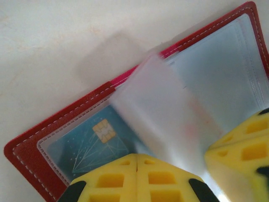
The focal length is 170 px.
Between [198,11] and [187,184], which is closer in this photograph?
[187,184]

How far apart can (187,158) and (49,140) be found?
0.245ft

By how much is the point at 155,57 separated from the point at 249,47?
0.232 ft

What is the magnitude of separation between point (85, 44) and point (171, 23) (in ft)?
0.16

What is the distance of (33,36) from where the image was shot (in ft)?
0.24

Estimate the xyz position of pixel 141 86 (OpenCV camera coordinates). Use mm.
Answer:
(3, -7, 88)

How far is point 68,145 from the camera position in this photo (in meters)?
0.08

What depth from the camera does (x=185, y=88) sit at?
10.0cm

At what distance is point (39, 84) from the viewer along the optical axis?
7.8 cm

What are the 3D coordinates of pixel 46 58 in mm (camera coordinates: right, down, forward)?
(-42, -20, 77)

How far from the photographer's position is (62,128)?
0.08m

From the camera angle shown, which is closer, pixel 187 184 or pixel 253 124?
pixel 187 184

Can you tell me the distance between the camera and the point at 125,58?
8.8cm

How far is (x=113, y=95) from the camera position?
85 mm

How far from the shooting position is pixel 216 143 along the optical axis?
0.304ft

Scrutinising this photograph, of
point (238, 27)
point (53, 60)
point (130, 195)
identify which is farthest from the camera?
point (238, 27)

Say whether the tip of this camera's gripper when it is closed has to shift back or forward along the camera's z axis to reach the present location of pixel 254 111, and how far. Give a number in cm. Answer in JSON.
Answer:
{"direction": "forward", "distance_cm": 2.5}

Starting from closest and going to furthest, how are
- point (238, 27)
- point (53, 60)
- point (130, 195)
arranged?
point (130, 195), point (53, 60), point (238, 27)

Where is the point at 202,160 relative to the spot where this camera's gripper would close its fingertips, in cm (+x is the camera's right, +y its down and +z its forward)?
(3.9, 0.0, 0.4)

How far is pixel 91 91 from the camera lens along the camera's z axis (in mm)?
85

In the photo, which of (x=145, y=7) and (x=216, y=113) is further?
(x=216, y=113)

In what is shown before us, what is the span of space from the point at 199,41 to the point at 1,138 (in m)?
0.12

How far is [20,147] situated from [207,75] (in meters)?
0.11

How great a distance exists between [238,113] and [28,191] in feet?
0.45

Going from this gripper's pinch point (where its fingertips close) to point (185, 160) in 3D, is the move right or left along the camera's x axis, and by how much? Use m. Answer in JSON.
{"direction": "right", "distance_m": 0.027}

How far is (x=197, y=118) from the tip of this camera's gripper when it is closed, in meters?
0.04

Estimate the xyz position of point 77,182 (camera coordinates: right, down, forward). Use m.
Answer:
(-0.022, 0.031, 0.062)
